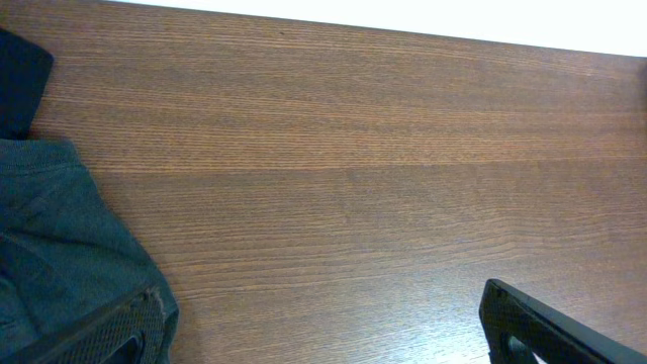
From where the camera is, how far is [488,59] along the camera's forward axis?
0.388 m

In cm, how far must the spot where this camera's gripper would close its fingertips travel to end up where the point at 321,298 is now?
20.7

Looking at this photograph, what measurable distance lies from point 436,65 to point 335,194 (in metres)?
0.191

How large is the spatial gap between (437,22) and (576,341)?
359mm

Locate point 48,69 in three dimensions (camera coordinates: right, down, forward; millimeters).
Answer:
(-214, -88, 252)

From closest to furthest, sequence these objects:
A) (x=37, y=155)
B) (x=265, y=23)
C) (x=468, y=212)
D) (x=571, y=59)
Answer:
1. (x=37, y=155)
2. (x=265, y=23)
3. (x=468, y=212)
4. (x=571, y=59)

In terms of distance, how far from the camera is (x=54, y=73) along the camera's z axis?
0.256 metres

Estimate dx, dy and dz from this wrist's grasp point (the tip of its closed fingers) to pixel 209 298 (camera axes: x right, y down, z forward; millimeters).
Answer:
(-91, 60, 169)

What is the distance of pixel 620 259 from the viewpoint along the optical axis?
40.2cm

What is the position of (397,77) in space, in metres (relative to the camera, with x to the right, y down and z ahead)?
(0.078, -0.112, 0.347)

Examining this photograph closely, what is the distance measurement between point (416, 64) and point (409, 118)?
64mm

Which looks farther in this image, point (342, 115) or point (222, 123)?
point (342, 115)

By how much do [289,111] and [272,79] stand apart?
0.113 feet

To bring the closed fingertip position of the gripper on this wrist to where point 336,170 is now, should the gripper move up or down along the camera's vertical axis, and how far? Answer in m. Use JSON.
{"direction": "up", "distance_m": 0.045}

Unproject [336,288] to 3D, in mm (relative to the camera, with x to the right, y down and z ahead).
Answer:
(11, 95, 295)

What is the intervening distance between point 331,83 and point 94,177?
22.0cm

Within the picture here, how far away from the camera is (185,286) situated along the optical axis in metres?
0.260

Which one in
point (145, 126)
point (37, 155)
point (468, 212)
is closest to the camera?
point (37, 155)

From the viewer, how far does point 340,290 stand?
296 millimetres

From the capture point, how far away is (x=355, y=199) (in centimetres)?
31.3

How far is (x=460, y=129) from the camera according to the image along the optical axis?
36.1 cm

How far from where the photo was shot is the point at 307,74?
0.318 meters

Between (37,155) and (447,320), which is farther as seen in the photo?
(447,320)

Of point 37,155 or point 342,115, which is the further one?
point 342,115

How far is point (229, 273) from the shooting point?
0.890 ft

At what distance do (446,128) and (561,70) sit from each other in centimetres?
20.8

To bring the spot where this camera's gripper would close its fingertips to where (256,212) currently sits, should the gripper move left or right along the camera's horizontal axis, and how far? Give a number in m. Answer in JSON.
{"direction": "left", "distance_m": 0.058}
